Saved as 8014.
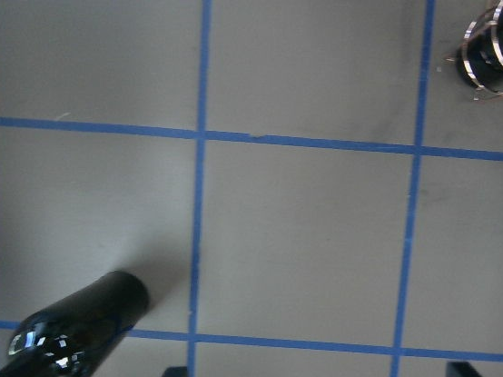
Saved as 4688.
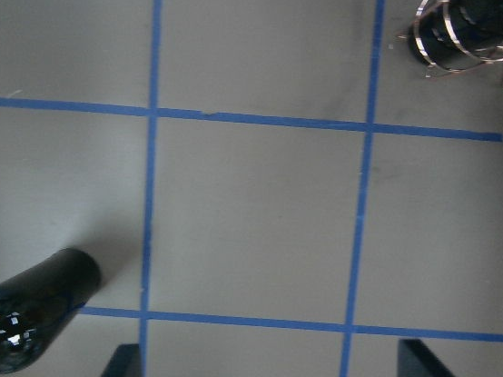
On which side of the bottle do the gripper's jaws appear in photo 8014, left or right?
right
